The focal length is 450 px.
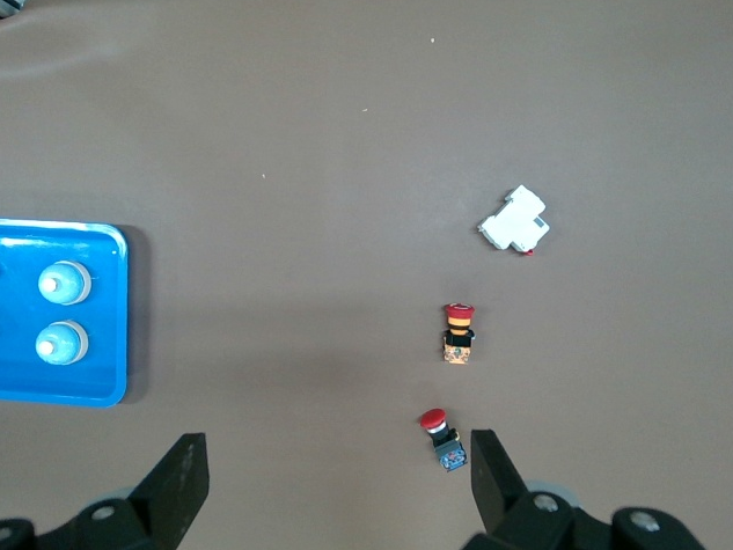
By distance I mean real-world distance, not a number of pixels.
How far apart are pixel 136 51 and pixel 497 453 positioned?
722mm

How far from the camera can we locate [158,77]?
63.1cm

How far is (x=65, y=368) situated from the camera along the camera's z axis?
0.668 m

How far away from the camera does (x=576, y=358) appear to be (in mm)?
615

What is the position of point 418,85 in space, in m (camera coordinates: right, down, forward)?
(0.070, -0.257, 0.604)

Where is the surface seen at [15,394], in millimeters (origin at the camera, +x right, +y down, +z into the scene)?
(-513, 175, 651)

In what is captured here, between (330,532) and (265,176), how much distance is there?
0.529m

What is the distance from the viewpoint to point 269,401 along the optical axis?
0.653m

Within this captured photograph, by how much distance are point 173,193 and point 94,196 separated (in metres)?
0.120

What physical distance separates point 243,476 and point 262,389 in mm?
138

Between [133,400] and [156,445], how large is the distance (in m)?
0.077

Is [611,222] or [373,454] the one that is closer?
[611,222]

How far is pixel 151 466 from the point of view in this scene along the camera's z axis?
67.5 centimetres

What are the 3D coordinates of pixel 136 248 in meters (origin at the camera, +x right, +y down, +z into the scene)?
(-0.336, -0.039, 0.651)

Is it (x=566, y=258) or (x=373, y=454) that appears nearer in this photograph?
(x=566, y=258)

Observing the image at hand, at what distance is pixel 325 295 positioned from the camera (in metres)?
0.635

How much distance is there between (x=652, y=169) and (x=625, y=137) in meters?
0.056

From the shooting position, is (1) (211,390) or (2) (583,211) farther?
(1) (211,390)

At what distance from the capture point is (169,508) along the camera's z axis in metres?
0.120

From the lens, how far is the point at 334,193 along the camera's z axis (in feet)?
2.049

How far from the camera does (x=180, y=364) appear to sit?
2.161 ft
